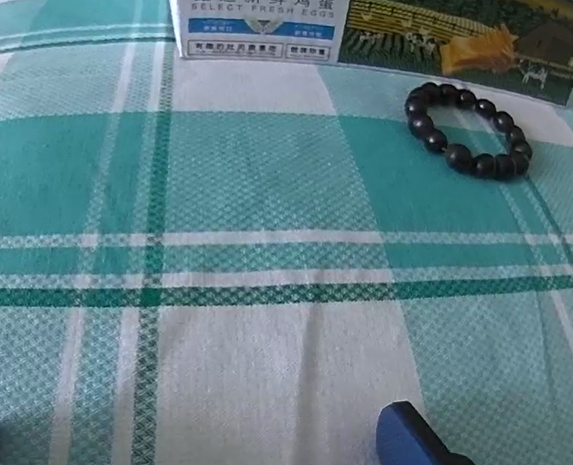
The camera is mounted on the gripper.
Query: Would you say the spot at pixel (562, 304) lies more than 30 cm from where the camera is?
Result: no
Query: am i right that the spot at pixel (60, 387) is further from camera than the spot at pixel (280, 17)
Result: no
Query: How far would I have to move to get from the spot at pixel (562, 304) to the spot at pixel (503, 7) in a straight line?
Result: about 16.8 cm
Query: What is the distance between the spot at pixel (100, 94) and the spot at pixel (26, 158), measured point to point?
Result: about 5.2 cm
